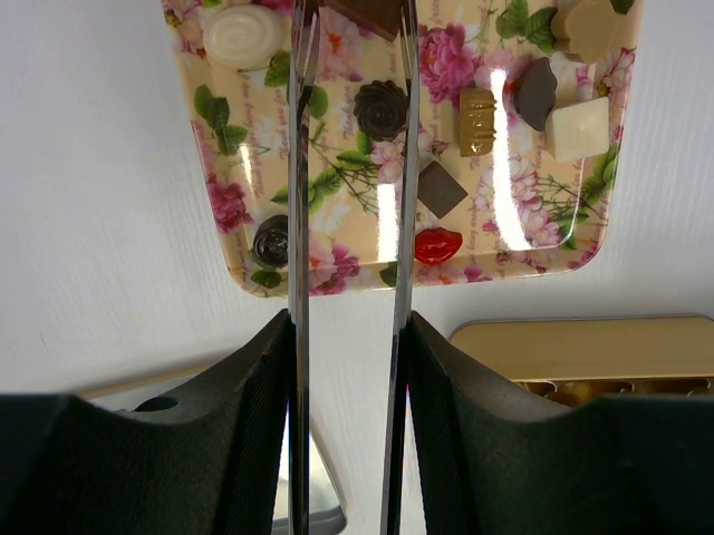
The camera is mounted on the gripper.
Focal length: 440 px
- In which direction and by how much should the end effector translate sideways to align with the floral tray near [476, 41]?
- 62 mm to the right
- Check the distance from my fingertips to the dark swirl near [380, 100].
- 115 mm
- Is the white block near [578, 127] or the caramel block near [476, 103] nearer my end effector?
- the caramel block
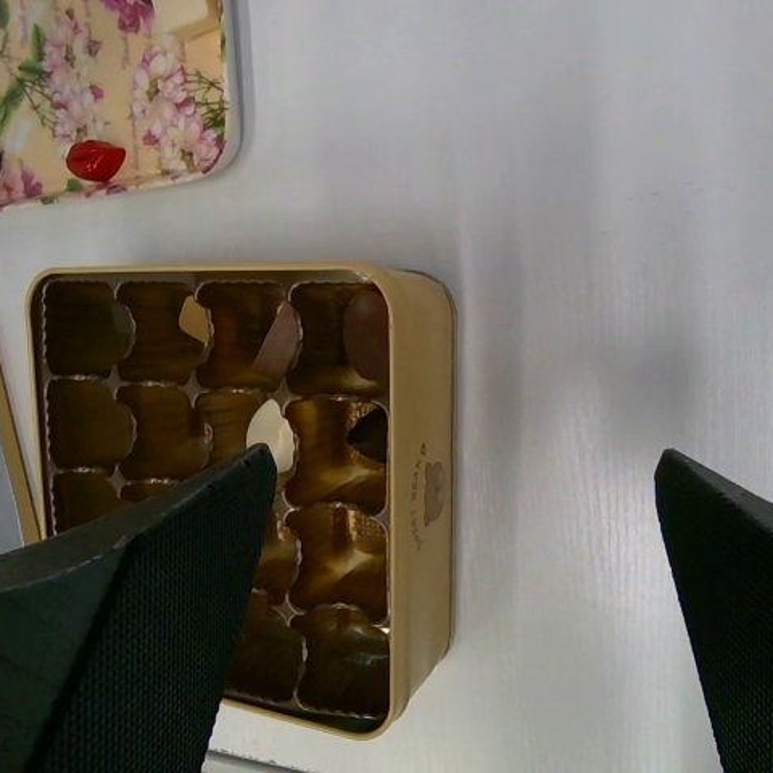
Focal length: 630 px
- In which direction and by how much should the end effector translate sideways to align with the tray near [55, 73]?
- 215 mm to the left
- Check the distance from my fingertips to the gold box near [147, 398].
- 188 mm
